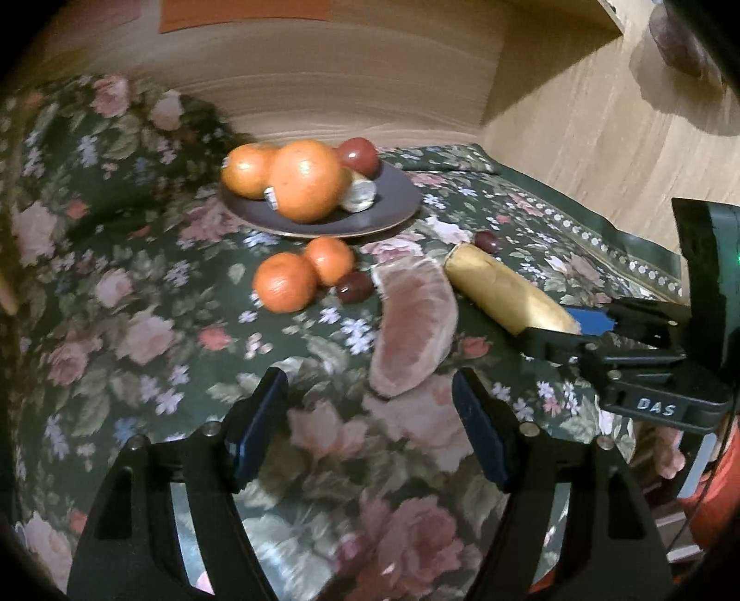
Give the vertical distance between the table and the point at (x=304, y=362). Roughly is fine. 0 inches.
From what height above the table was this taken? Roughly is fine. 5 inches.
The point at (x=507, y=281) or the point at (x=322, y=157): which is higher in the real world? The point at (x=322, y=157).
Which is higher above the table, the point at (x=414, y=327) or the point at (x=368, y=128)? The point at (x=368, y=128).
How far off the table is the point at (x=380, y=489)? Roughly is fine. 0 inches.
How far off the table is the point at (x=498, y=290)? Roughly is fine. 1 inch.
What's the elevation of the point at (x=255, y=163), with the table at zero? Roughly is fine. 2 inches.
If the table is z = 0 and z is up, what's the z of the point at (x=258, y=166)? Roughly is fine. 2 inches.
